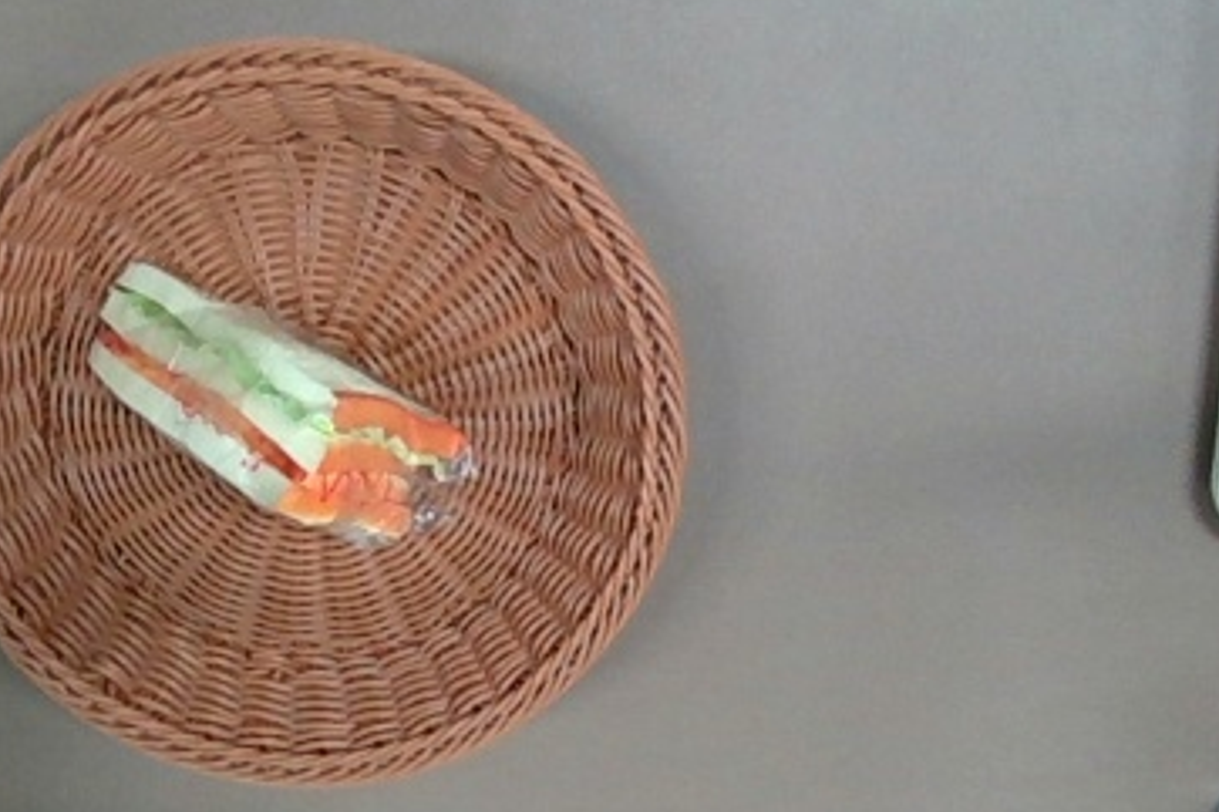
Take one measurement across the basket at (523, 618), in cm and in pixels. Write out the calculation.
True span ≈ 29.0 cm
Edges: (298, 42), (298, 783)
Apparent span = 783 - 42 = 741 px
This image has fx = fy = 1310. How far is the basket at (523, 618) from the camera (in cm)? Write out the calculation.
Distance = focal length * true span / apparent span = 1310 * 29.0 / 741 = 51.3 cm
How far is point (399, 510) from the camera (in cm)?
50.2
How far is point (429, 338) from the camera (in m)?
0.527
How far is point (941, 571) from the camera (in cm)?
57.4
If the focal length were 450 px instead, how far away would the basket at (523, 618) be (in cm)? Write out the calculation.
Distance = focal length * true span / apparent span = 450 * 29.0 / 741 = 17.6 cm
